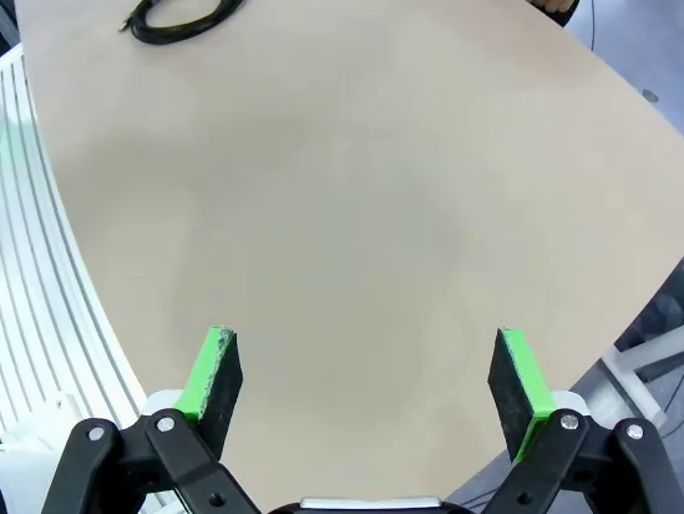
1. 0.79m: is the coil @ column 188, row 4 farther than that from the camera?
no
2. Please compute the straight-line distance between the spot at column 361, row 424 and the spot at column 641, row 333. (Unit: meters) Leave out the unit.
1.096
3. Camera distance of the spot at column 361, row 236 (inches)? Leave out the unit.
14.7
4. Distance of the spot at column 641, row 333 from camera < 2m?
yes
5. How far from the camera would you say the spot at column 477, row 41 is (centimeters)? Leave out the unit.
45.6
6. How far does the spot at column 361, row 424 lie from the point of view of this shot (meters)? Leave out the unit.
0.317
